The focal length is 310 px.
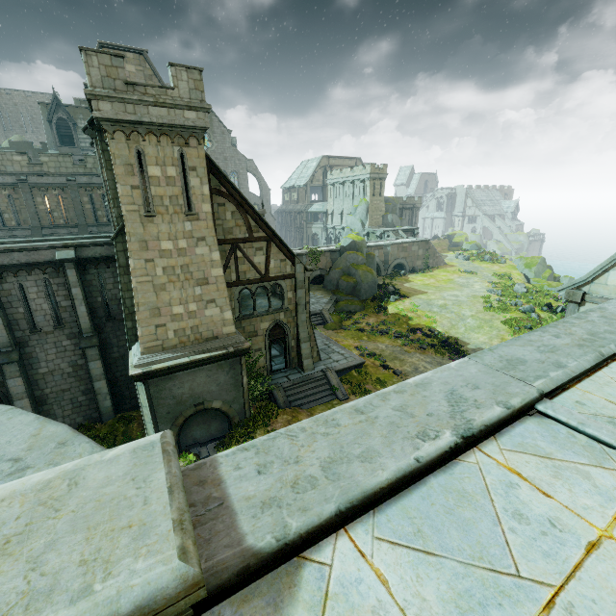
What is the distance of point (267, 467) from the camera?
188 cm

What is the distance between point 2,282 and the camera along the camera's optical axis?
14312 mm

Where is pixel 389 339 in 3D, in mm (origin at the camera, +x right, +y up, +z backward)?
(7414, -2852, -28078)

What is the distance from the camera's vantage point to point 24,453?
81.2 inches

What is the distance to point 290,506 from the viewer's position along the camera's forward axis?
5.34ft

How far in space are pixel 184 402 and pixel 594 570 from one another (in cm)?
1559

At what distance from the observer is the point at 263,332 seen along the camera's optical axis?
1936 centimetres

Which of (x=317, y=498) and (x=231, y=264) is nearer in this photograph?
(x=317, y=498)

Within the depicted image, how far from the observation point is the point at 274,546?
1.46 m

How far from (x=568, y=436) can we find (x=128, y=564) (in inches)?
111

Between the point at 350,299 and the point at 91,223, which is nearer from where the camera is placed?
the point at 91,223

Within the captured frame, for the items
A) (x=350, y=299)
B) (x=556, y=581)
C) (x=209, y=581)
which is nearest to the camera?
(x=209, y=581)

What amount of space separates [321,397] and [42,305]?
1573 cm

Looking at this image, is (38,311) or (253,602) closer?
(253,602)

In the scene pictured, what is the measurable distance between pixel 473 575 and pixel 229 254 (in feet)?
55.4

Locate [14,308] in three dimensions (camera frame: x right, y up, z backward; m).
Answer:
(-14.06, -0.02, -14.77)

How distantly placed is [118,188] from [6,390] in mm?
11434

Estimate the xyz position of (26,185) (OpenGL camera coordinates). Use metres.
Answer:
(-22.74, 9.91, -24.88)

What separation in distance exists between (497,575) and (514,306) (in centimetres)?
3697

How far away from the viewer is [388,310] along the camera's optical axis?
33.8 meters

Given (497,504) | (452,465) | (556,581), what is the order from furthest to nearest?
1. (452,465)
2. (497,504)
3. (556,581)

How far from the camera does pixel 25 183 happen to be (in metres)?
24.8

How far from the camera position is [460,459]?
2096 millimetres
